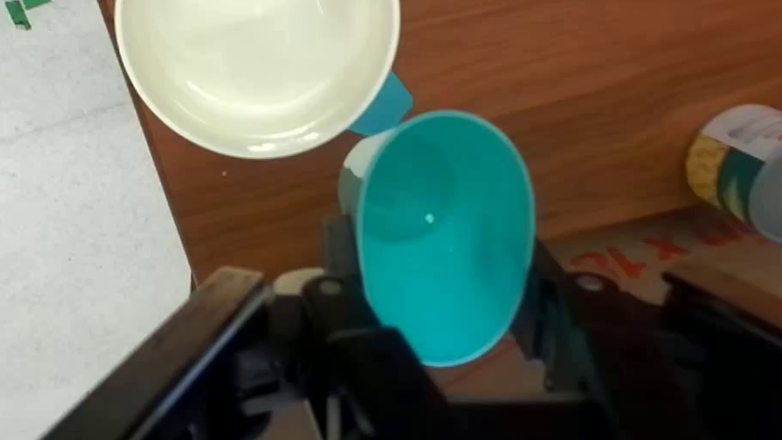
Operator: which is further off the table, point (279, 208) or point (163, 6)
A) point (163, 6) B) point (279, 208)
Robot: A
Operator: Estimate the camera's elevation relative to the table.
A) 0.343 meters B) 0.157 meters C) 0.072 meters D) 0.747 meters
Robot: A
